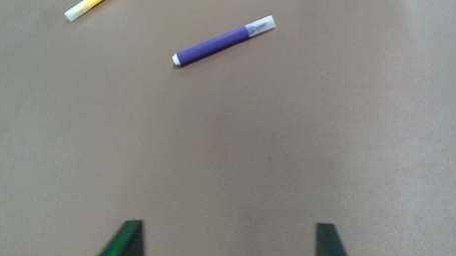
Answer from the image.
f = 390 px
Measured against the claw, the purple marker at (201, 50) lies left.
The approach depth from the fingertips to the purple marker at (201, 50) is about 0.317 m.
